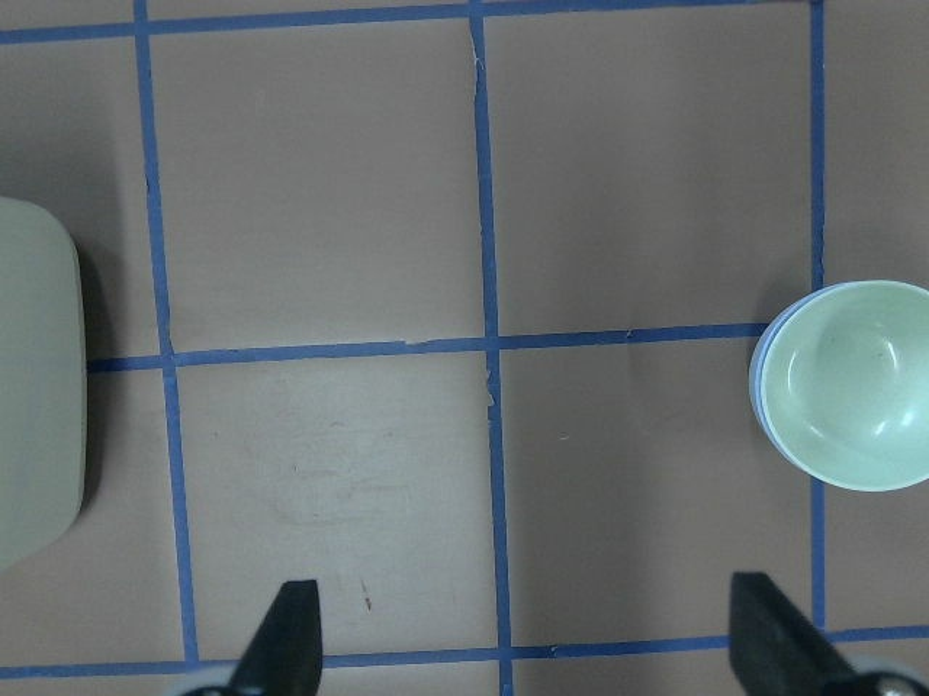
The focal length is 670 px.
Question: Relative to where the hand is now, is the green bowl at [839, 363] left or right?
Answer: right

Question: How far to go forward till I'm level with the green bowl? (in metres) Round it.
Answer: 0.33

